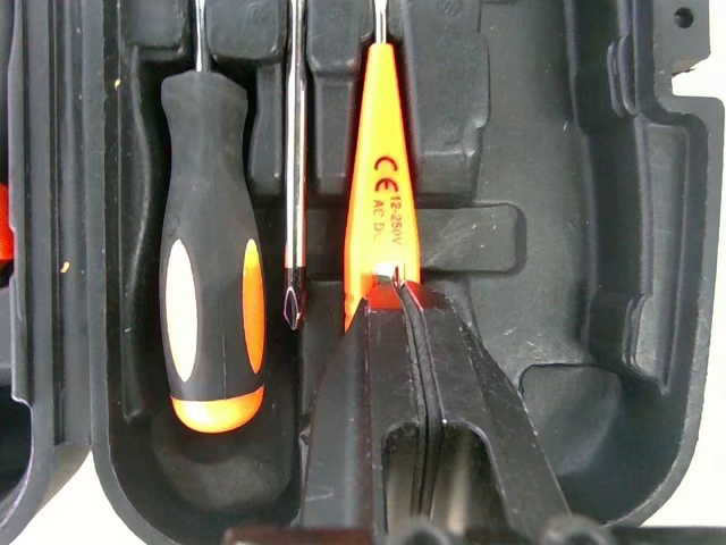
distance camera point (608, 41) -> roughly 10.9 centimeters
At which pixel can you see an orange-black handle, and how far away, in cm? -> (209, 305), 9.6 centimeters
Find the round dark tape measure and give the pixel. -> not found
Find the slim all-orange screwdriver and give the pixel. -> (385, 193)
